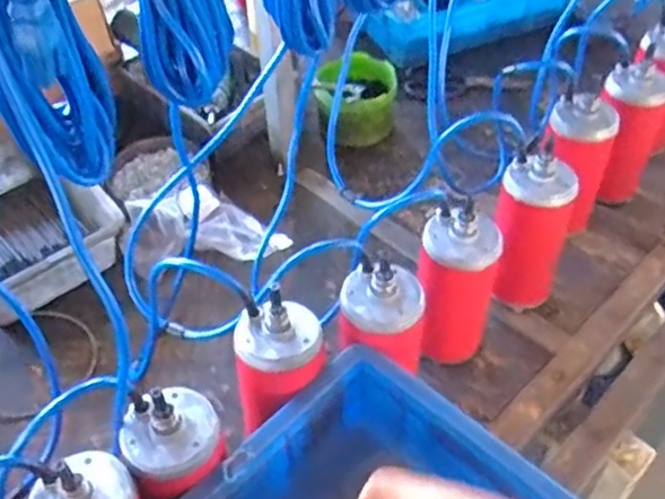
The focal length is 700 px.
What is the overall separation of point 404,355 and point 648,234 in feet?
1.391

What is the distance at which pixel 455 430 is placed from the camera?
565 millimetres

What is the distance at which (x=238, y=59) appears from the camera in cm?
108.0

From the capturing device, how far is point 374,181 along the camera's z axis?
98.8 cm

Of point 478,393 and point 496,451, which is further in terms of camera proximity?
point 478,393

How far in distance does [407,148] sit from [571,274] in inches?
12.61

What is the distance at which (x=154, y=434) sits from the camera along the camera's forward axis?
20.93 inches

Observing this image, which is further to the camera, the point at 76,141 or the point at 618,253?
the point at 618,253

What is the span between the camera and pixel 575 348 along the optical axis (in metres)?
0.775

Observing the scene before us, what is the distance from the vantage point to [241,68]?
108.5 centimetres

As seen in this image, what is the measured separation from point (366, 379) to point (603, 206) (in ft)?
1.543

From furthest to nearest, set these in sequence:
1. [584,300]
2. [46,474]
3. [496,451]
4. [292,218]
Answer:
1. [292,218]
2. [584,300]
3. [496,451]
4. [46,474]

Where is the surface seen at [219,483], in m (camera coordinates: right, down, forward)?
(-0.087, 0.181, 0.545)

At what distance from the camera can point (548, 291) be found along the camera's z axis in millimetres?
815

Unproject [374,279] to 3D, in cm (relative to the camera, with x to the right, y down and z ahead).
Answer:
(3.6, 2.6, 60.9)

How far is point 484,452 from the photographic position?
553 millimetres

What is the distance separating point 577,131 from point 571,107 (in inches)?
1.20

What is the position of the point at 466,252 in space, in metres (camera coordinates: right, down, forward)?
(0.125, 0.003, 0.656)

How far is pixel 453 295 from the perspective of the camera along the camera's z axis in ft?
2.581

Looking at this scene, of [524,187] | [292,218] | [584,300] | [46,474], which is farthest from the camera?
[292,218]

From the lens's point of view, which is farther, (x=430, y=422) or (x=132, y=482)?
(x=430, y=422)

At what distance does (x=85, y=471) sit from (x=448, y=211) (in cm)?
38.7

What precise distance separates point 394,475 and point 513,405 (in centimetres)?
32.7
